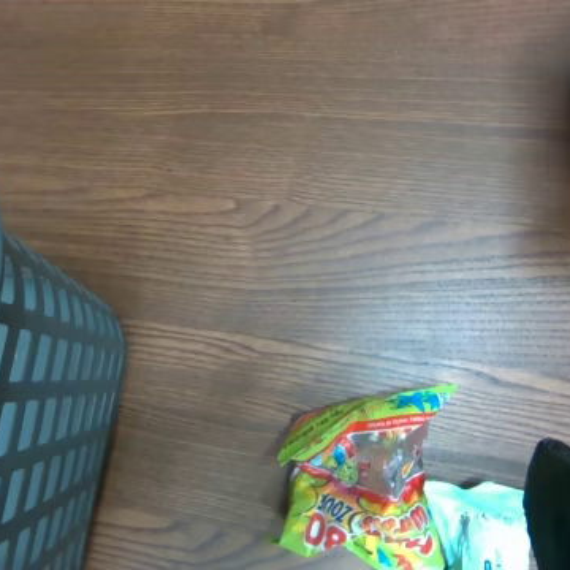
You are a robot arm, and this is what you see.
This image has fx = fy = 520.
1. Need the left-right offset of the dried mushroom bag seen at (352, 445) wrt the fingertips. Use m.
right by 0.078 m
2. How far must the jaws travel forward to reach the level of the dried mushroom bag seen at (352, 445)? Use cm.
22.2 cm
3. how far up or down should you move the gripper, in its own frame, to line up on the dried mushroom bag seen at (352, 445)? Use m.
down by 0.204 m
